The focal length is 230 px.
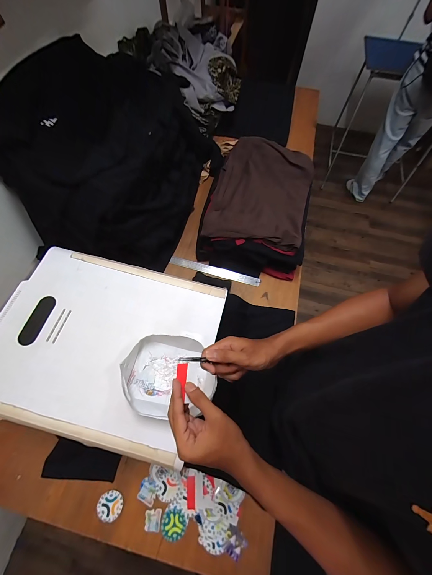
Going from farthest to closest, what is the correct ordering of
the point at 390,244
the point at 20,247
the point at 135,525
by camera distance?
the point at 390,244 → the point at 20,247 → the point at 135,525

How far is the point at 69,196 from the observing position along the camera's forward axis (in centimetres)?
60.7

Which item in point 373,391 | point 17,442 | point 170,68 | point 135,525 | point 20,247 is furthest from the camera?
point 170,68

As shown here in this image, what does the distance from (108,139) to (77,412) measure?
26.52 inches

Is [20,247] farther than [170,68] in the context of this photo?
No

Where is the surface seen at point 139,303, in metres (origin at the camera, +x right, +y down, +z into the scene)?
(-0.191, 0.040, 0.582)

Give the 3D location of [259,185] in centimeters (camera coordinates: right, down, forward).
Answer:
(15.8, -37.7, 86.0)

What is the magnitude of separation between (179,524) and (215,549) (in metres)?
0.093

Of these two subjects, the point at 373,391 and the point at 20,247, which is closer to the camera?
the point at 373,391

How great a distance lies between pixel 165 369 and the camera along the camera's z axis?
1.701ft

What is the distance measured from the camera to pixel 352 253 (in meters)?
1.803

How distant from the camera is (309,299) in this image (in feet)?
5.393

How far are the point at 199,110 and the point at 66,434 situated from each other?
116.5 centimetres

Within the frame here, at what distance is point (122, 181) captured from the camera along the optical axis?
61.2cm

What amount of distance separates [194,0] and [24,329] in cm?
188.6

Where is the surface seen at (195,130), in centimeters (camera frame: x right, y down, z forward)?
(-8.2, -62.5, 93.2)

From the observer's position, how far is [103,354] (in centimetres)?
54.0

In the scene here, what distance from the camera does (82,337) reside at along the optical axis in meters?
0.552

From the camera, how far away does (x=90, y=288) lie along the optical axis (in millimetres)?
594

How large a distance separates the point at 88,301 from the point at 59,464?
0.415 meters

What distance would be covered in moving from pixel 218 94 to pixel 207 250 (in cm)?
72.5

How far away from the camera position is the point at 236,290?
782 millimetres

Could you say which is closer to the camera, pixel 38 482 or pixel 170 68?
pixel 38 482
